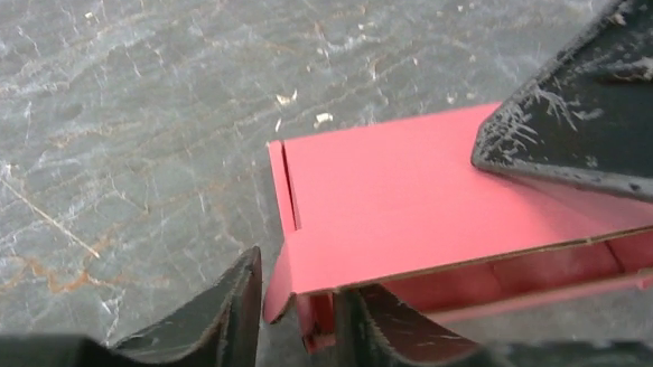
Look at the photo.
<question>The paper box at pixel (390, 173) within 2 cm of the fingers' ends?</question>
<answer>No</answer>
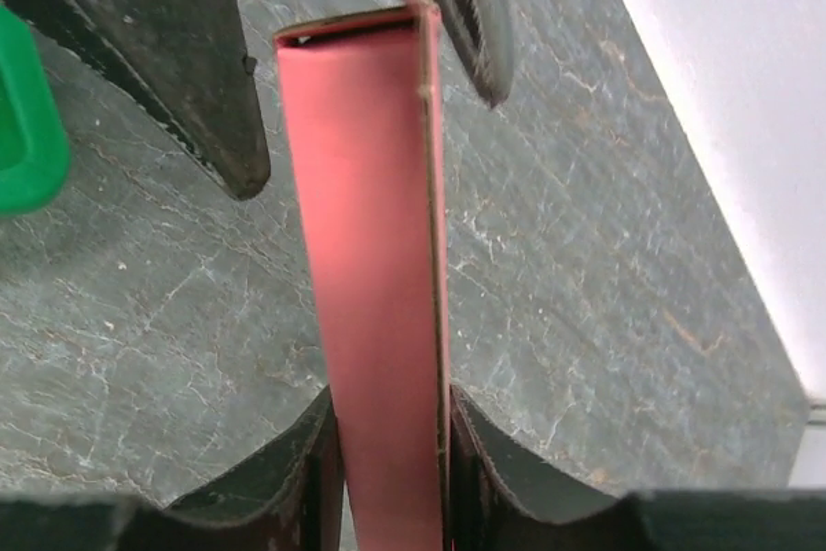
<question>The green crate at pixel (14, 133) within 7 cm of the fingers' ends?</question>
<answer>No</answer>
